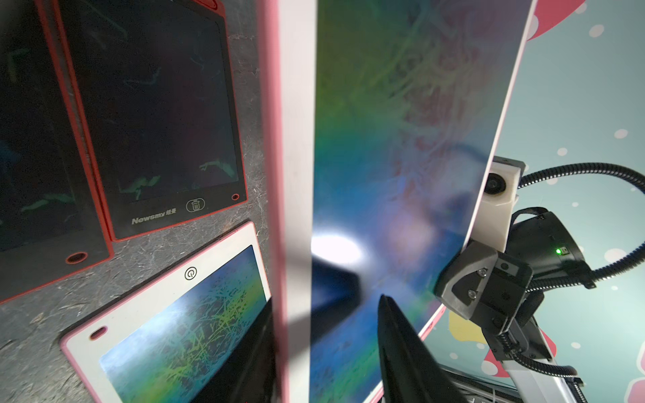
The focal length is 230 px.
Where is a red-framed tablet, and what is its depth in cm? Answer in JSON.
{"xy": [146, 51], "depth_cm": 20.2}
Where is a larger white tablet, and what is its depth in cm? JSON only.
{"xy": [151, 349], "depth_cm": 21.4}
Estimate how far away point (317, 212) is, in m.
0.063
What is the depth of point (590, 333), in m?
0.515
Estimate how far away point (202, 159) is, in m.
0.253
